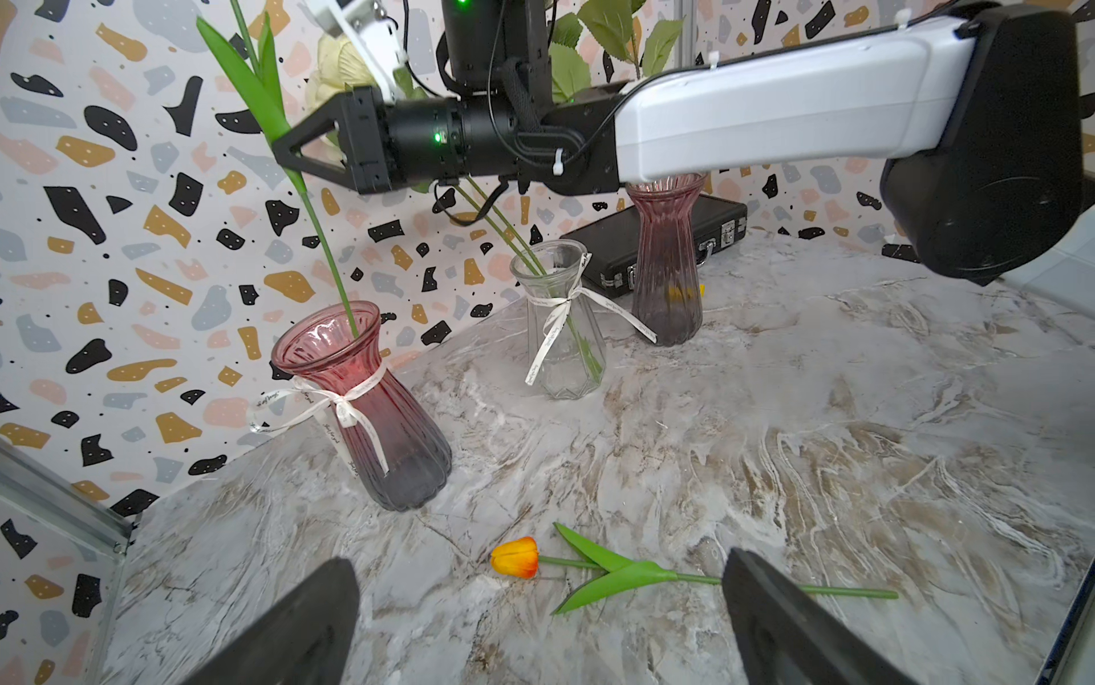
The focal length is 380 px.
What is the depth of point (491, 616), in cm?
34.6
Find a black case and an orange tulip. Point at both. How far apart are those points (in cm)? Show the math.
Black case: at (610, 236), depth ≈ 70.6 cm
Orange tulip: at (515, 557), depth ≈ 34.8 cm
Difference in the image plane ≈ 40.6 cm
Depth difference = 70.6 - 34.8 = 35.8 cm
Distance = √(difference in the image plane² + depth difference²) = √(40.6² + 35.8²) = 54.1 cm
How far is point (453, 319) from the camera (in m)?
0.727
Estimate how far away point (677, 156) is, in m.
0.250
